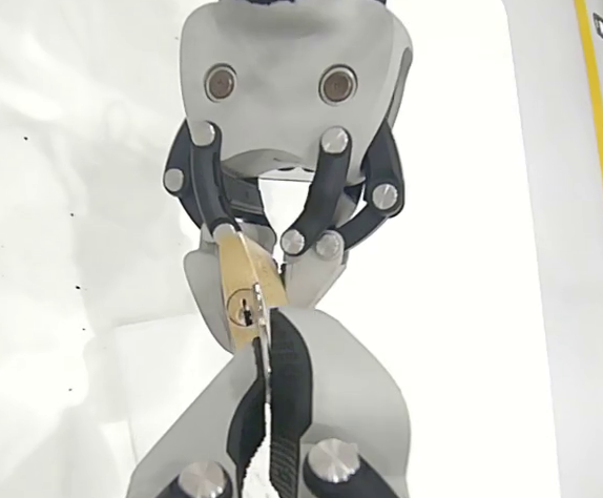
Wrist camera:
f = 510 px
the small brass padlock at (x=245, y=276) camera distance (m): 0.16
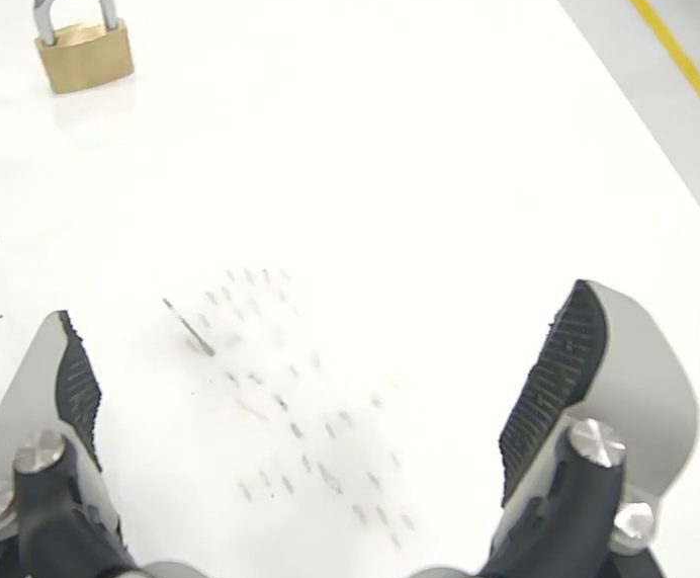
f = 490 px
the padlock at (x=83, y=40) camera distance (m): 0.22
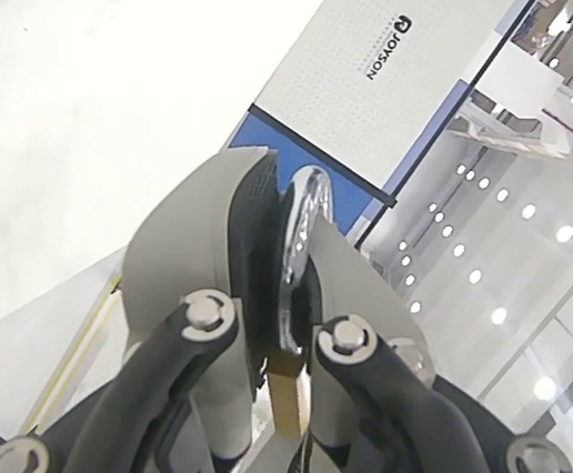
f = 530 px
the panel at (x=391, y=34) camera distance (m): 3.03
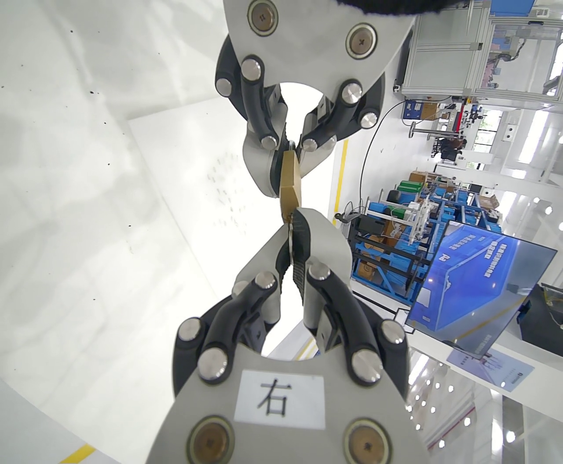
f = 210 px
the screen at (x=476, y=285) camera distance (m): 1.78
